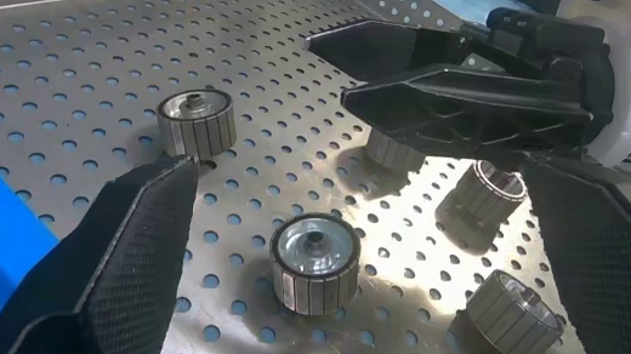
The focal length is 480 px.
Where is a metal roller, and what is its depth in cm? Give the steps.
Pixel: (316, 246)
Edges: (314, 213), (314, 314)
Apparent size = 314 - 213 = 101 px
Actual size: about 3.9 cm
Depth = focal length * actual size / apparent size = 480 * 3.9 / 101 = 18.5 cm
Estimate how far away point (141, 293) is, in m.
0.070
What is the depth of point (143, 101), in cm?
24.8
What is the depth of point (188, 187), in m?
0.094
